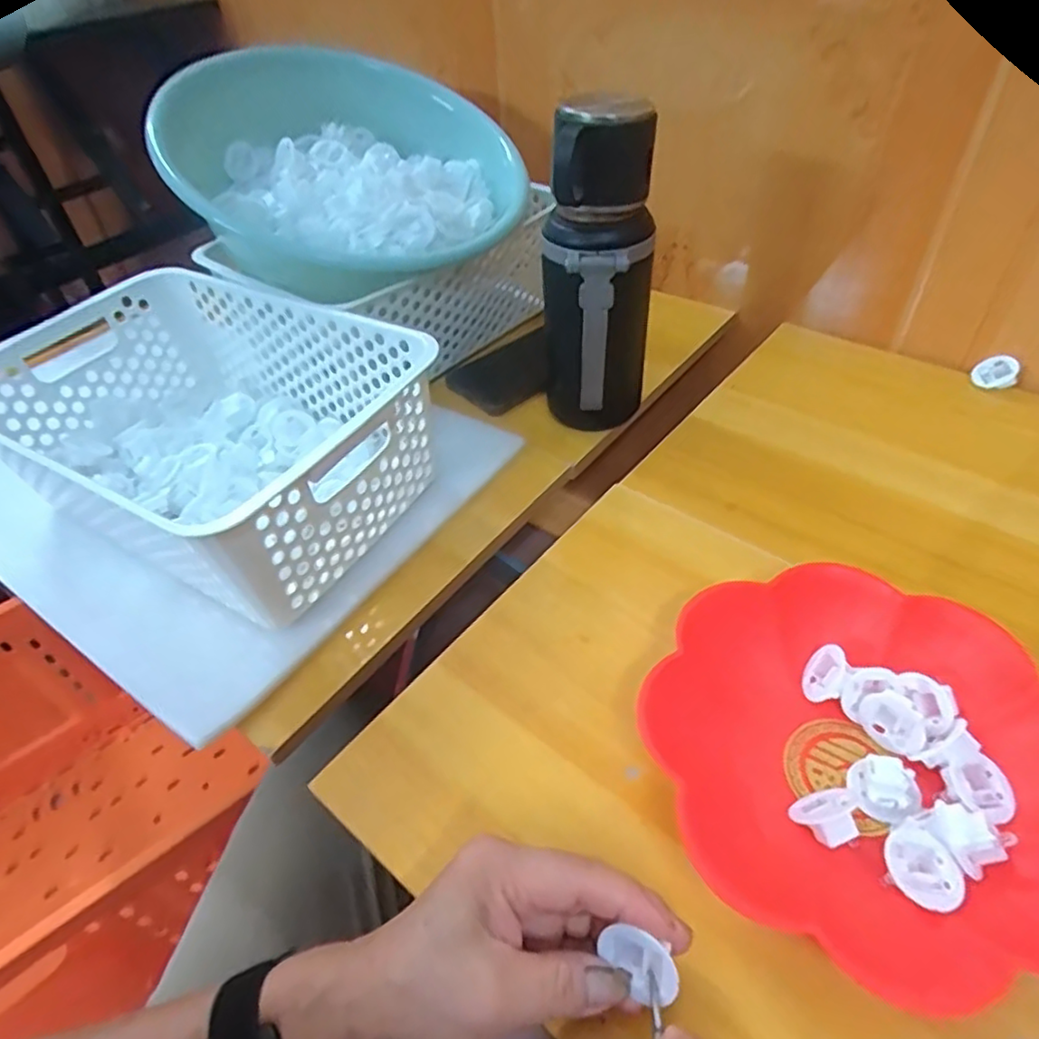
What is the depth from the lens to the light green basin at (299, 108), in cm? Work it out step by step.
Opposite edges: (159, 174), (529, 176)
Actual size across the line of sight ≈ 34.8 cm
Size in the image = √((529 - 159)² + (176 - 174)²) = 370 px
Focal length ≈ 650 px
Depth = focal length × actual size / size in the image = 650 × 34.8 / 370 = 61.1 cm
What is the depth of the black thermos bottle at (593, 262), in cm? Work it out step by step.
Opposite edges: (599, 94), (599, 430)
Actual size across the line of sight ≈ 24.8 cm
Size in the image = 430 - 94 = 336 px
Depth = focal length × actual size / size in the image = 650 × 24.8 / 336 = 48.0 cm
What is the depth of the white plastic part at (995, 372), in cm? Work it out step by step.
Opposite edges: (969, 372), (1020, 372)
Actual size across the line of sight ≈ 4.4 cm
Size in the image = 1020 - 969 = 51 px
Depth = focal length × actual size / size in the image = 650 × 4.4 / 51 = 56.1 cm
